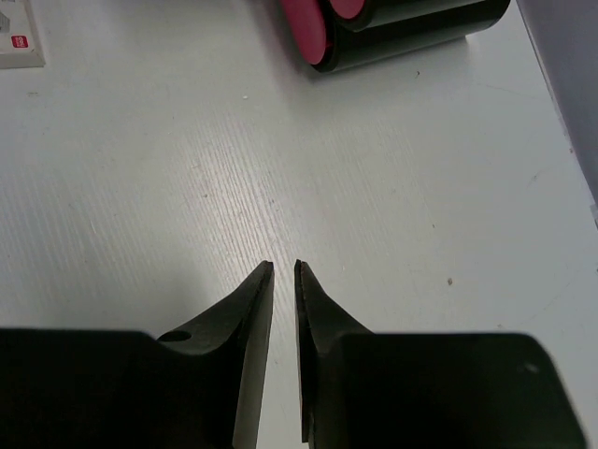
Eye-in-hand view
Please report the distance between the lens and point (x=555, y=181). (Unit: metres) ~0.406 m
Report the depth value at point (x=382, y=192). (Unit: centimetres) ~33.7 cm
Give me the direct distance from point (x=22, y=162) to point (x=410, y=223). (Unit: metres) ~0.313 m
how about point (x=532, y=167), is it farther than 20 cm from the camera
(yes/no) Yes
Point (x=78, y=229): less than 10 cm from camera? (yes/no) No
